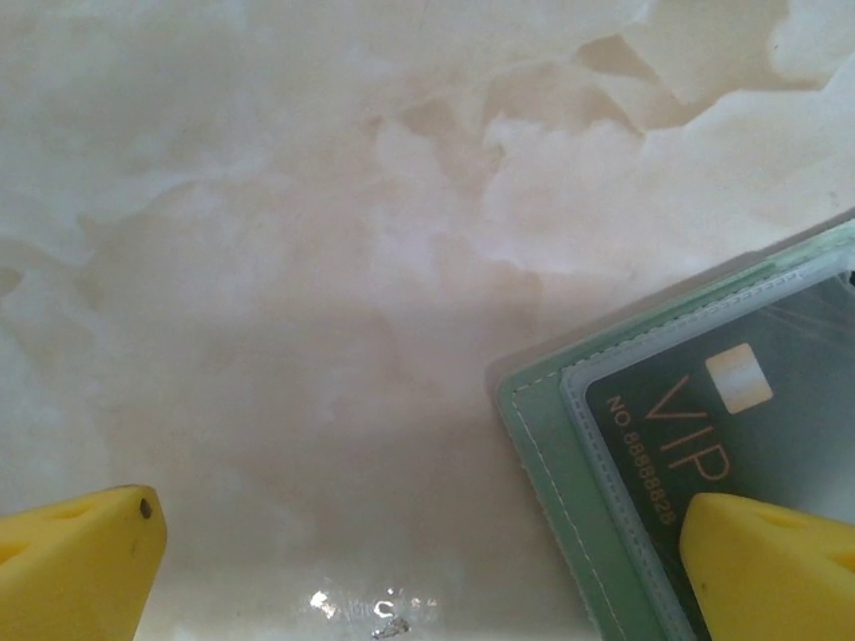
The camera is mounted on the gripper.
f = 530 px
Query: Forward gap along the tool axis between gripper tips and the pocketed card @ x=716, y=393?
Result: 12 mm
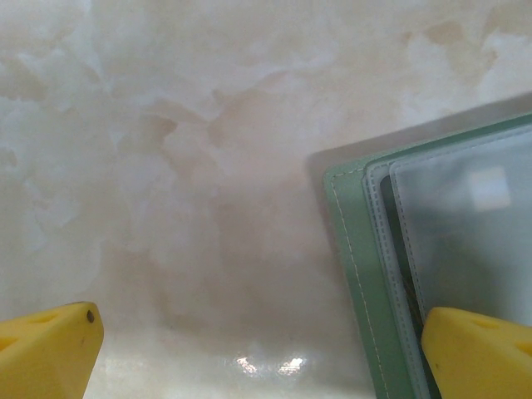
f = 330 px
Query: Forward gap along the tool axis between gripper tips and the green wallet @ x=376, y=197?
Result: 21 mm
